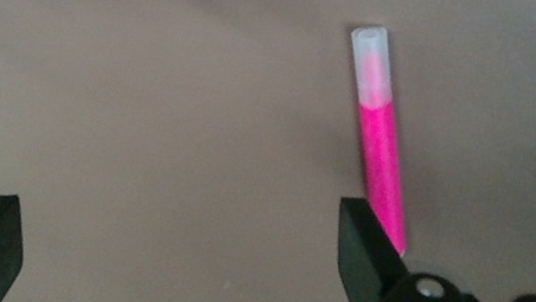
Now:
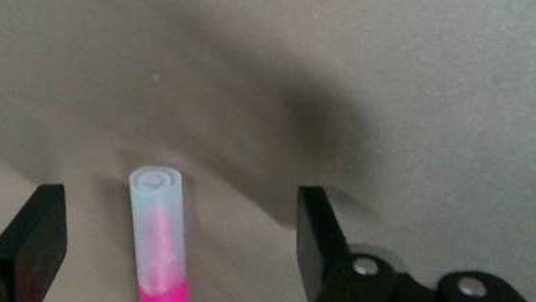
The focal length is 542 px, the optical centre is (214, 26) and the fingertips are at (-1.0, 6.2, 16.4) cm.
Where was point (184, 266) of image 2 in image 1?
[391, 92]
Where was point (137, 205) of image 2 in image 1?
[357, 50]
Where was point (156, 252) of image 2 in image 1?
[372, 81]
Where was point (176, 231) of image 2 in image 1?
[385, 69]
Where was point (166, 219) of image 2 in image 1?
[382, 63]
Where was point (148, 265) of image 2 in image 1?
[366, 88]
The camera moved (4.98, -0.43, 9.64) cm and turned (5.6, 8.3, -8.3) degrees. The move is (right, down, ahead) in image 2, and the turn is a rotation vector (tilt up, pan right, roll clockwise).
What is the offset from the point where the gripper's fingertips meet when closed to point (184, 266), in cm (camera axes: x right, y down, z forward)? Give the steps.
Same point in image 1: (391, 92)
Lens distortion: small
Corrected for the turn = (391, 92) rotated by (-5.6, -8.3, 8.3) degrees = (295, 162)
Parallax in x = 295 − 184 = 111 px
Pixels from centre = 295 − 214 = 81 px
Depth = (focal length × move right − pixels from centre × move ahead) ÷ parallax = (542 × 4.98 − 81 × 9.64) ÷ 111 = (2699.16 − 780.84) ÷ 111 = 1918.32 ÷ 111 = 17.3 cm
Right of the camera = (x − centre x) × depth ÷ focal length = (184 − 214) × 17.3 ÷ 542 = -1.0 cm
Down from the camera = (y − centre y) × depth ÷ focal length = (266 − 26) × 17.3 ÷ 542 = 7.7 cm
Offset = (right, down, depth) − fingertips = (-1.0, 7.7, 17.3) − (-1.0, 6.2, 16.4) = (0.0, 1.5, 0.9) cm
If I closed now, would that point be between the fingertips? maybe
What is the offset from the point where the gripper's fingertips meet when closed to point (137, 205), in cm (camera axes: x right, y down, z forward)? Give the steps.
Same point in image 1: (357, 50)
Lens distortion: small
Corrected for the turn = (357, 50) rotated by (-5.6, -8.3, 8.3) degrees = (268, 117)
Parallax in x = 268 − 137 = 131 px
Pixels from centre = 268 − 214 = 54 px
Depth = (focal length × move right − pixels from centre × move ahead) ÷ parallax = (542 × 4.98 − 54 × 9.64) ÷ 131 = (2699.16 − 520.56) ÷ 131 = 2178.6 ÷ 131 = 16.6 cm
Right of the camera = (x − centre x) × depth ÷ focal length = (137 − 214) × 16.6 ÷ 542 = -2.4 cm
Down from the camera = (y − centre y) × depth ÷ focal length = (205 − 26) × 16.6 ÷ 542 = 5.5 cm
Offset = (right, down, depth) − fingertips = (-2.4, 5.5, 16.6) − (-1.0, 6.2, 16.4) = (-1.4, -0.7, 0.2) cm
If I closed now, would that point be between the fingertips? yes
